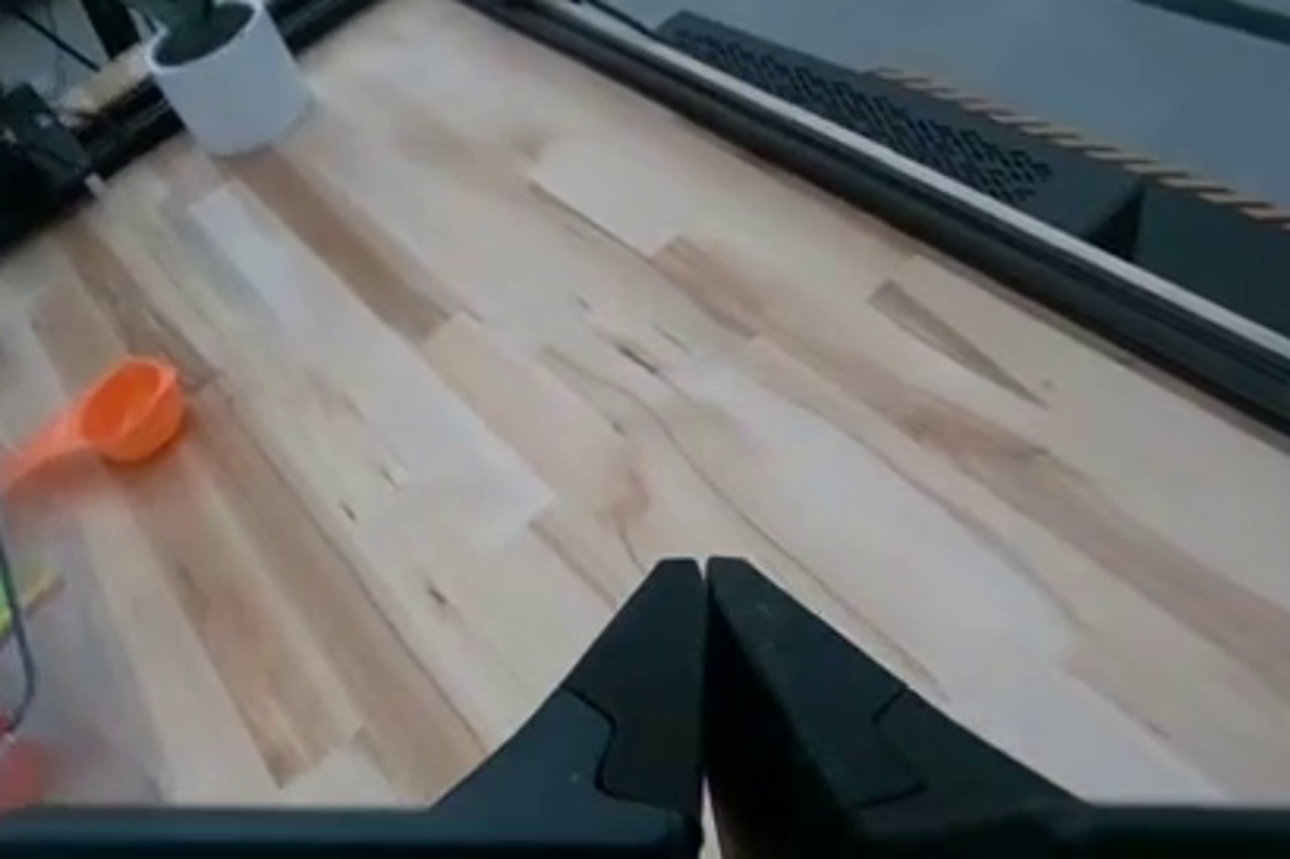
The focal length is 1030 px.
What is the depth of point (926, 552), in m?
0.428
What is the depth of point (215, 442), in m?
0.587
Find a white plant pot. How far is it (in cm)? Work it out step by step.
Location: (237, 95)
Opposite edges: (176, 112), (288, 47)
Span in pixels = sqrt((288 - 176)^2 + (112 - 47)^2) = 129 px
Physical span ≈ 9.5 cm
Depth = focal length * physical span / span in pixels = 1030 * 9.5 / 129 = 75.9 cm
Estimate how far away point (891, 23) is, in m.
2.333
